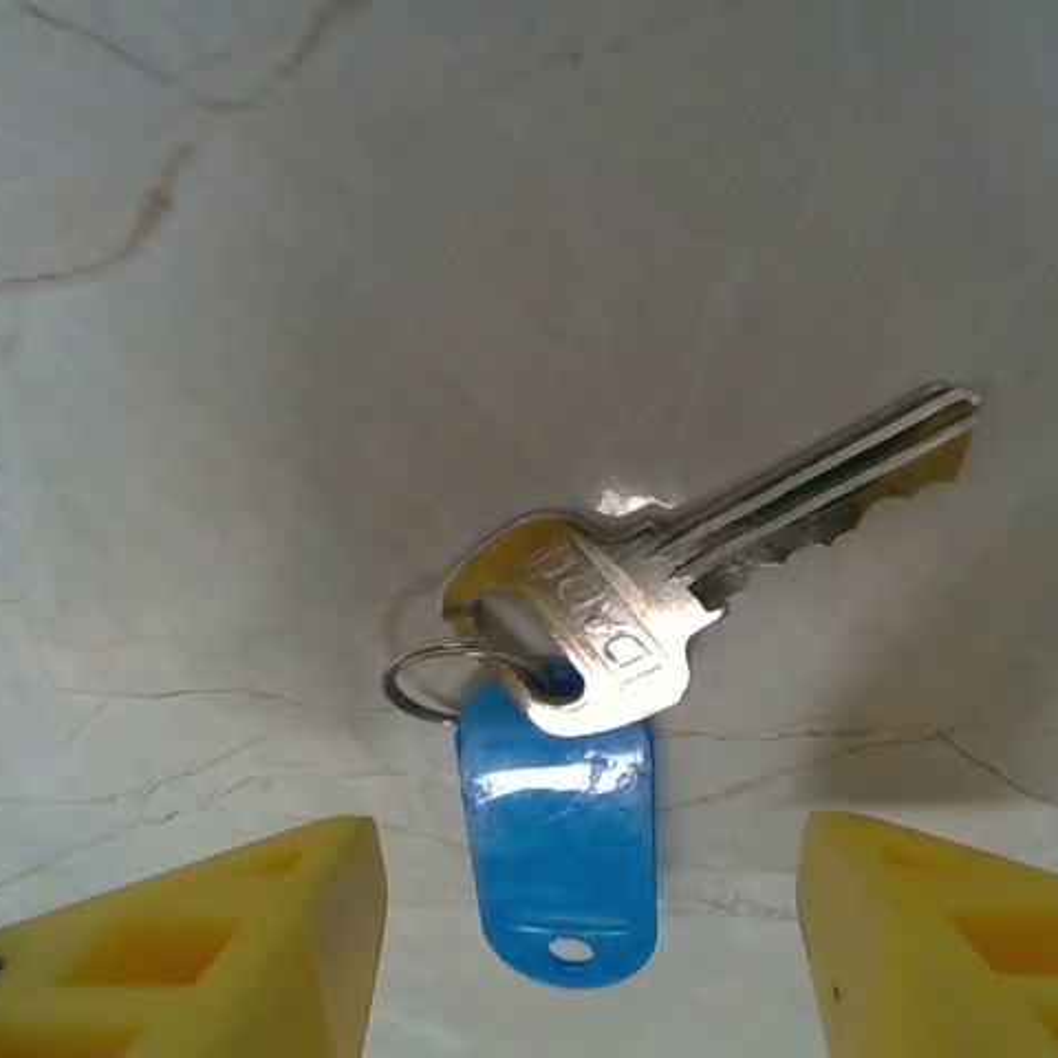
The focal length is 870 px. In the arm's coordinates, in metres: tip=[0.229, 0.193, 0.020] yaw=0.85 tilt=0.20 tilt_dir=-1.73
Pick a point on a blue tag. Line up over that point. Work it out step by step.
Blue tag: pixel (552, 816)
Spot straight below the gripper: (595, 820)
Gap right in the image ~ -0.005 m
Gap up in the image ~ 0.000 m
Image right, in the arm's axes = (cos(yaw), sin(yaw)) = (cos(0.85), sin(0.85)) = (0.660, 0.751)
Image up, in the arm's axes = (-sin(yaw), cos(yaw)) = (-0.751, 0.660)
Move = gap right * image right + gap up * image up = -0.005 * (0.660, 0.751) + 0.000 * (-0.751, 0.660) = (-0.003, -0.004) m
Target = tip + move = (0.229, 0.193) + (-0.003, -0.004) = (0.226, 0.189) m
Distance to move = sqrt((-0.003)**2 + (-0.004)**2) = 0.005 m
Lined up before the move (within 0.02 m)? 0.005 < 0.02, so yes
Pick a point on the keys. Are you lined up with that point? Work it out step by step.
Keys: pixel (580, 618)
Spot straight below the gripper: (595, 820)
Gap right in the image ~ -0.002 m
Gap up in the image ~ 0.026 m
Image right, in the arm's axes = (cos(yaw), sin(yaw)) = (cos(0.85), sin(0.85)) = (0.660, 0.751)
Image up, in the arm's axes = (-sin(yaw), cos(yaw)) = (-0.751, 0.660)
Move = gap right * image right + gap up * image up = -0.002 * (0.660, 0.751) + 0.026 * (-0.751, 0.660) = (-0.021, 0.016) m
Target = tip + move = (0.229, 0.193) + (-0.021, 0.016) = (0.208, 0.209) m
Distance to move = sqrt((-0.021)**2 + 0.016**2) = 0.026 m
Lined up (within 0.02 m)? 0.026 >= 0.02, so no
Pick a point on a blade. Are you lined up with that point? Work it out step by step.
Blade: pixel (827, 474)
Spot straight below the gripper: (595, 820)
Gap right in the image ~ 0.019 m
Gap up in the image ~ 0.043 m
Image right, in the arm's axes = (cos(yaw), sin(yaw)) = (cos(0.85), sin(0.85)) = (0.660, 0.751)
Image up, in the arm's axes = (-sin(yaw), cos(yaw)) = (-0.751, 0.660)
Move = gap right * image right + gap up * image up = 0.019 * (0.660, 0.751) + 0.043 * (-0.751, 0.660) = (-0.020, 0.043) m
Target = tip + move = (0.229, 0.193) + (-0.020, 0.043) = (0.209, 0.236) m
Distance to move = sqrt((-0.020)**2 + 0.043**2) = 0.047 m
Lined up (within 0.02 m)? 0.047 >= 0.02, so no
